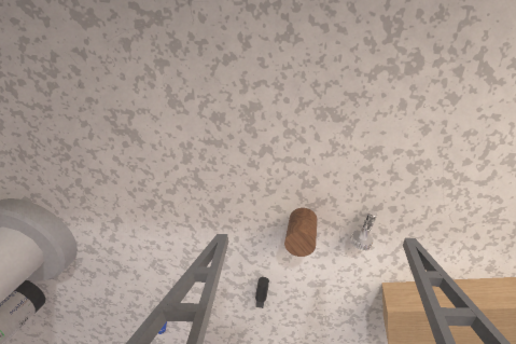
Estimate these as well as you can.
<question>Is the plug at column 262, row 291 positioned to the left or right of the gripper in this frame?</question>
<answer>Pretty sure it's left.</answer>
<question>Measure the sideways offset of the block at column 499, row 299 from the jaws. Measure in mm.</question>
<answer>From here, 167mm to the right.</answer>
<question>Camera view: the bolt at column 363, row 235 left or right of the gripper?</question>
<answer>Going by the photo, right.</answer>
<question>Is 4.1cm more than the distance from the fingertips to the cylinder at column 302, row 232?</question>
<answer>nope</answer>
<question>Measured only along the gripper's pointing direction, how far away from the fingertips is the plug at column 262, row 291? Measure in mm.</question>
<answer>87mm ahead.</answer>
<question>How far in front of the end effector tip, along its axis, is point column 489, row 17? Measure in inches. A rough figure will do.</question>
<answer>4in in the pointing direction.</answer>
